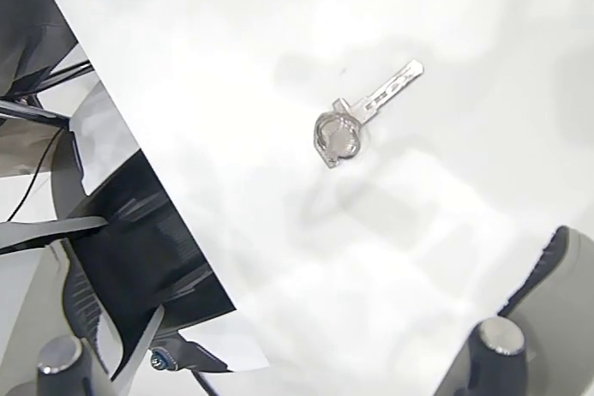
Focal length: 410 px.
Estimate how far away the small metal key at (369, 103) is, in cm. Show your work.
Actual span ≈ 6.5 cm
Endpoints: (319, 153), (413, 60)
Span in pixels = sqrt((413 - 319)^2 + (153 - 60)^2) = 132 px
Depth = focal length * actual span / span in pixels = 410 * 6.5 / 132 = 20.2 cm
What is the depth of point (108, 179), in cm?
70.8
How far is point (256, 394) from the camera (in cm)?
137.0
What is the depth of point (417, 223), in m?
0.21
